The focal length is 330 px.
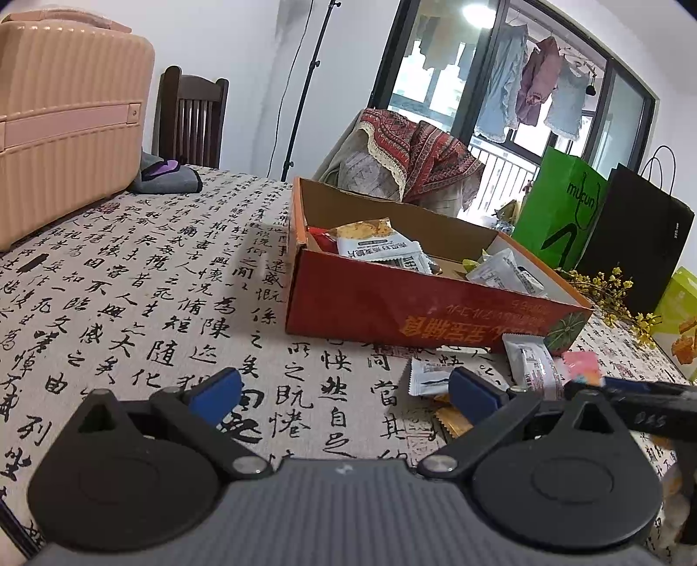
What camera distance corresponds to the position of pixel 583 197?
54.2 centimetres

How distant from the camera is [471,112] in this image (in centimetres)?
175.5

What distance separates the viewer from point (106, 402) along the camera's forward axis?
0.236 ft

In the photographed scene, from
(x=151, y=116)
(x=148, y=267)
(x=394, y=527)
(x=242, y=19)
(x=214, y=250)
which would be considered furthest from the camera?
(x=242, y=19)

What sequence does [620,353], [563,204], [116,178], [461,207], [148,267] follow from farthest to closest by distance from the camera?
[461,207]
[563,204]
[620,353]
[116,178]
[148,267]

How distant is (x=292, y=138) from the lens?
5.117 feet

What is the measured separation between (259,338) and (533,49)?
10.979ft

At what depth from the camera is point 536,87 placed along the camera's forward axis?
6.677ft

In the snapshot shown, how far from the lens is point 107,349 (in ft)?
0.548

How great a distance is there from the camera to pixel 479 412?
0.350 ft

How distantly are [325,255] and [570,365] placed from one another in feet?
0.718

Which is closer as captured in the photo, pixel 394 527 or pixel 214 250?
pixel 394 527

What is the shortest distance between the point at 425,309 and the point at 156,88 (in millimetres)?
794

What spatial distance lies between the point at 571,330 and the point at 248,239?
381 millimetres

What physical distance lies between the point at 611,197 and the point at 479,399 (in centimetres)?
76.1

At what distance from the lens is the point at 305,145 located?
1637 mm

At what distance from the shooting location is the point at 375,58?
1.554 m

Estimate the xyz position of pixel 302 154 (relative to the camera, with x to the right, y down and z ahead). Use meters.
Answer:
(-0.236, -0.737, 1.658)

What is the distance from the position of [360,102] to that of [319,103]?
27.9cm

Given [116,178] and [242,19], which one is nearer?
[116,178]

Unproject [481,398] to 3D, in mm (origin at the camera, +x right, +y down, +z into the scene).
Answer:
(49, 39, 107)

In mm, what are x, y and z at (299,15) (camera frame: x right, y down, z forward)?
(-247, -1451, 1252)

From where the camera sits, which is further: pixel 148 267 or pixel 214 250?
pixel 214 250
